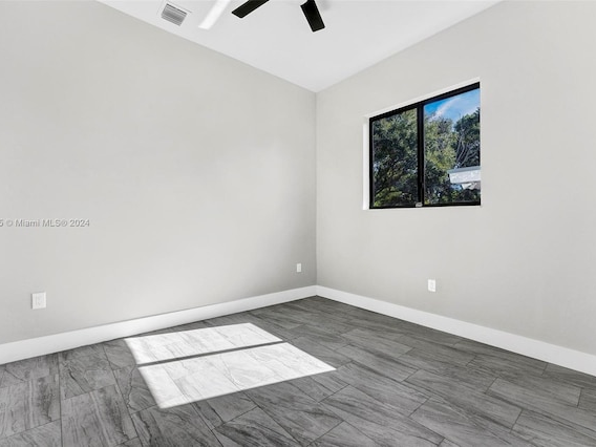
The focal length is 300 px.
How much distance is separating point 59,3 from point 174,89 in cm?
99

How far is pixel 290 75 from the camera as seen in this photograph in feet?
12.3

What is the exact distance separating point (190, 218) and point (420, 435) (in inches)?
99.0

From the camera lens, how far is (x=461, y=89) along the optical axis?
2.82 metres

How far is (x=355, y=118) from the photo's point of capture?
3690 millimetres

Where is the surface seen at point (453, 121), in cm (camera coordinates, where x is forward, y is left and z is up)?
(290, -148, 97)

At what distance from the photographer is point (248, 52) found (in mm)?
3268

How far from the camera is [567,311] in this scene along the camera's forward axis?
219 cm

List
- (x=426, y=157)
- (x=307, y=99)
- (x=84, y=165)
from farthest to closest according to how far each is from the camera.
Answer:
(x=307, y=99)
(x=426, y=157)
(x=84, y=165)

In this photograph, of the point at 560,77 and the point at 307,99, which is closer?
the point at 560,77

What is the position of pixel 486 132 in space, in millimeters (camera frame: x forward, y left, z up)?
(2580, -1586, 766)

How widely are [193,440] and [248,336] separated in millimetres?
1278

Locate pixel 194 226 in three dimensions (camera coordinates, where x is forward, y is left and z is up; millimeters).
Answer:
(3037, 1054, -26)

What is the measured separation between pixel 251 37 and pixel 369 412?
3297mm

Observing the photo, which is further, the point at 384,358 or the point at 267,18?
the point at 267,18

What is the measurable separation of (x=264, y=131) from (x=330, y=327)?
92.8 inches

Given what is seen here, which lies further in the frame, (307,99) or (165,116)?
(307,99)

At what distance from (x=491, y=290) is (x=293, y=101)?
3078 mm

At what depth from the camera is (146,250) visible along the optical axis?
107 inches

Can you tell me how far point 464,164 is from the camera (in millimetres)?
2807

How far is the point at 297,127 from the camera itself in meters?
4.00

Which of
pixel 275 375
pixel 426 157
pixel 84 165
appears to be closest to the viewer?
pixel 275 375

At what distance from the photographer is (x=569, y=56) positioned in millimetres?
2162
